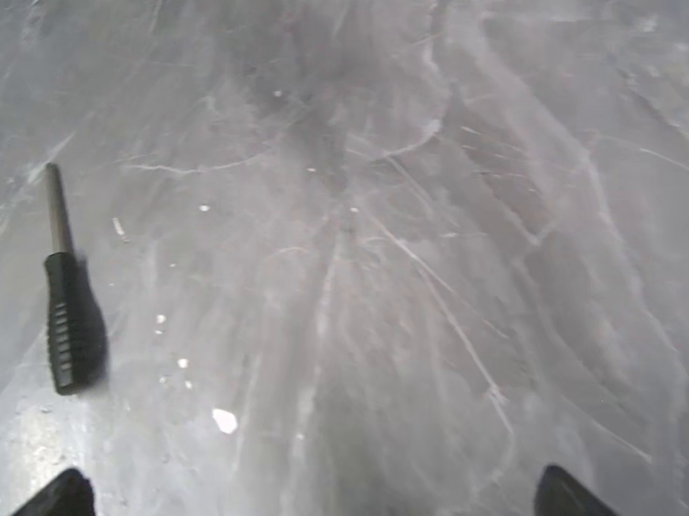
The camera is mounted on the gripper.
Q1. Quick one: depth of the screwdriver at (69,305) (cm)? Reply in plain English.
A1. In this image, the depth of the screwdriver at (69,305) is roughly 21.8 centimeters.

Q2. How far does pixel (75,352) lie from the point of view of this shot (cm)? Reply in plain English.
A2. The range from the camera to pixel (75,352) is 20.8 centimeters.

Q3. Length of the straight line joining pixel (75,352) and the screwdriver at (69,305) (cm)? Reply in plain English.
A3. Measured in 3D, the distance from pixel (75,352) to the screwdriver at (69,305) is 2.4 centimeters.

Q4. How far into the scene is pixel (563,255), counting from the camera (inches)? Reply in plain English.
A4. The z-distance from the camera to pixel (563,255) is 11.1 inches.

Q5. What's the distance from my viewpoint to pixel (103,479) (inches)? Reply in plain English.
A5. The estimated depth of pixel (103,479) from the camera is 7.9 inches.

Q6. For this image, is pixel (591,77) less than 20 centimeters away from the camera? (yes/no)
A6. No.

